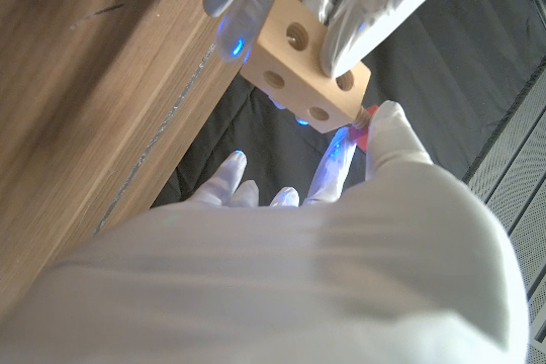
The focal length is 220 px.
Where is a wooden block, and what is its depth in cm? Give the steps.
Location: (281, 69)
Endpoints: (261, 32), (361, 106)
Size in pixels = √((361 − 261)² + (106 − 32)²) = 124 px
True size ≈ 5.6 cm
Distance = focal length × true size ÷ size in pixels = 220 × 5.6 ÷ 124 = 9.9 cm
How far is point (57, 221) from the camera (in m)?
0.224
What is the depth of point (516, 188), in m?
0.927
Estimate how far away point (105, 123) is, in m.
0.203
